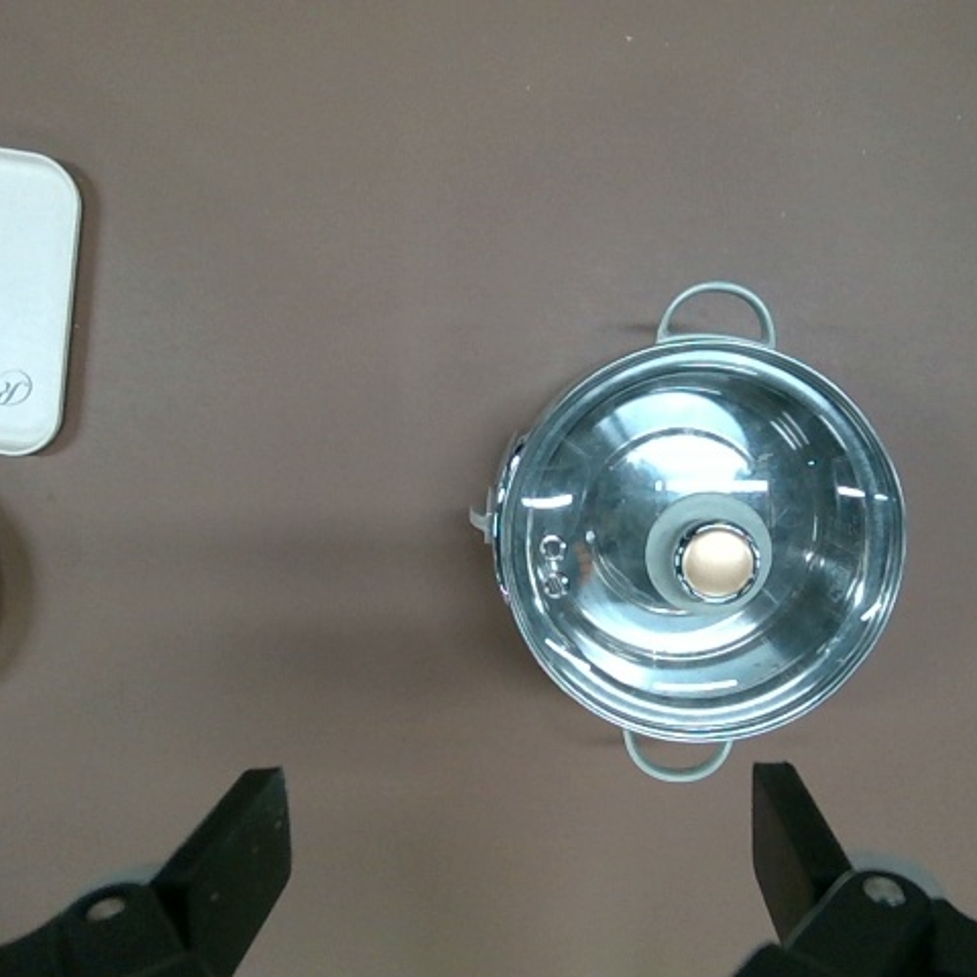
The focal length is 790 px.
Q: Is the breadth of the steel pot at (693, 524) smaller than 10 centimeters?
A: Nope
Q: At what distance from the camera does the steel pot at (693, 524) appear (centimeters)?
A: 43.5
